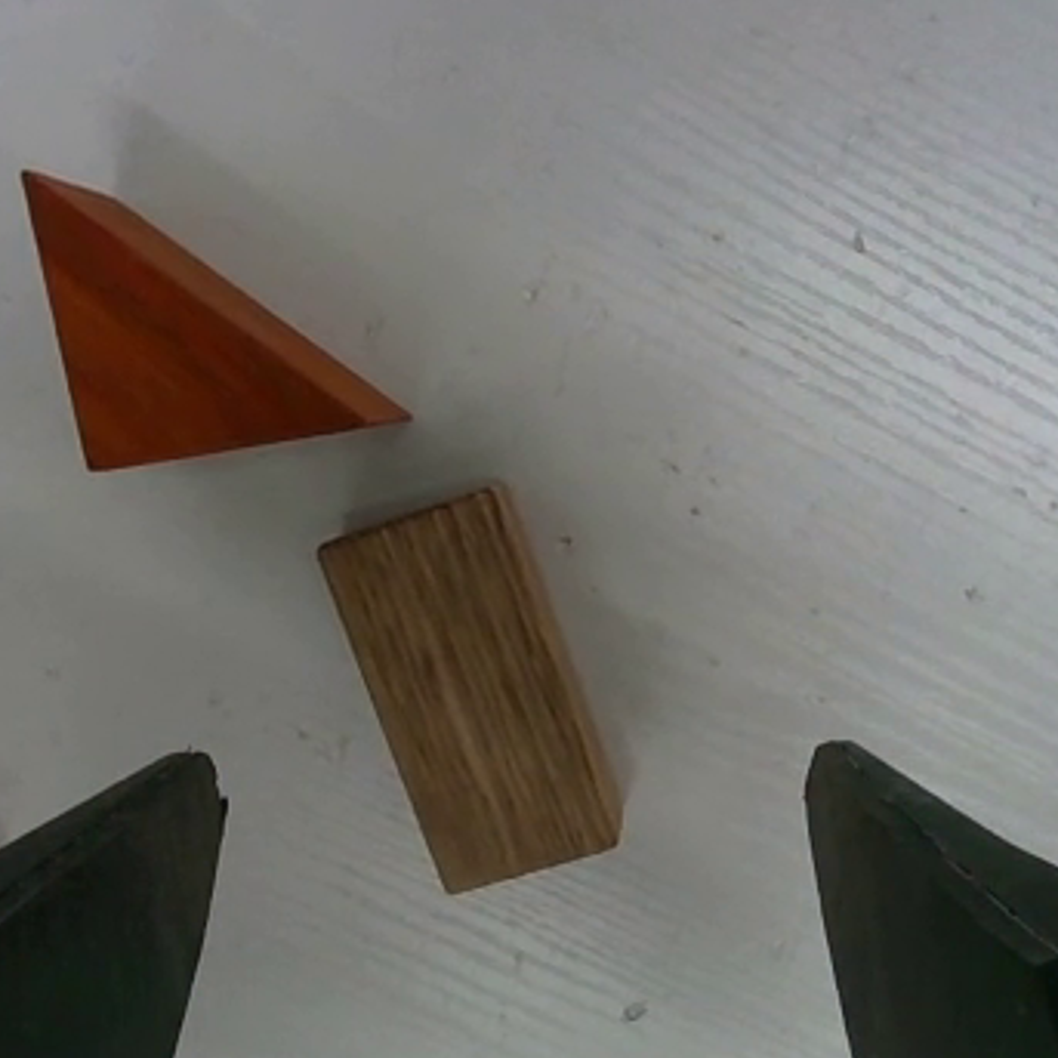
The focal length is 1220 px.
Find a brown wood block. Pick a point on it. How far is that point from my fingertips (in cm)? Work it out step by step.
Where the fingertips would meet: pixel (512, 774), depth ~ 14.9 cm
Brown wood block: pixel (442, 606), depth ~ 18.4 cm
Forward = object depth - fingertip depth = 18.4 - 14.9 = 3.5 cm
Right of the fingertips ~ -1.2 cm
Down from the fingertips ~ -2.1 cm
Total distance = sqrt(forward**2 + right**2 + down**2) = sqrt(3.5**2 + (-1.2)**2 + (-2.1)**2) = 4.3 cm
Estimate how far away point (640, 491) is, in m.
0.192
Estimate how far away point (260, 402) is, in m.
0.166
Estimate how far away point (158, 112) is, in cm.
18.8
